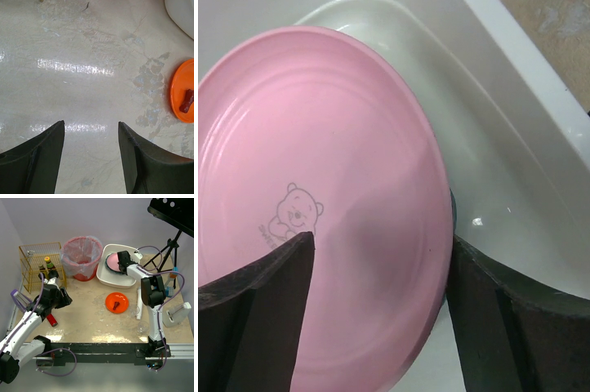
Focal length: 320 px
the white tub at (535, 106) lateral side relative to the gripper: right
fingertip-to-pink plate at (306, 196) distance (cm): 6
